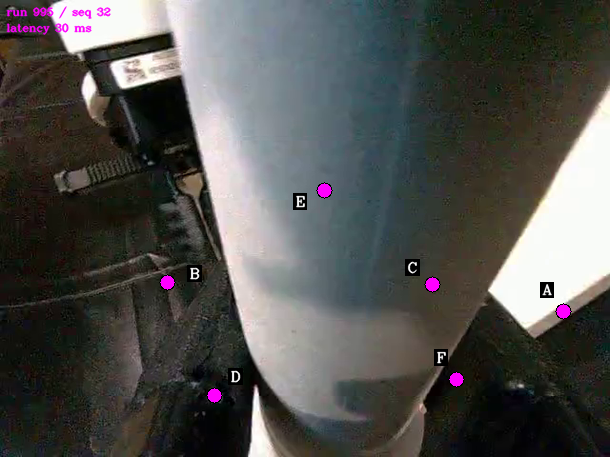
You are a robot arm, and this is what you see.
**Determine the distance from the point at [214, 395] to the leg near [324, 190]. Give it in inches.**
approximately 1.7 inches

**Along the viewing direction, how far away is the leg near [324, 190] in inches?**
approximately 1.8 inches

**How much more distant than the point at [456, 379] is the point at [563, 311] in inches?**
approximately 3.1 inches

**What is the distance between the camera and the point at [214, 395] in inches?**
approximately 2.5 inches

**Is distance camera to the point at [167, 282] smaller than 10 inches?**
yep

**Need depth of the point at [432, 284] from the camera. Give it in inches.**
approximately 2.1 inches

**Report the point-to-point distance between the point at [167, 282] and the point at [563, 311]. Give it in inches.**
approximately 7.3 inches

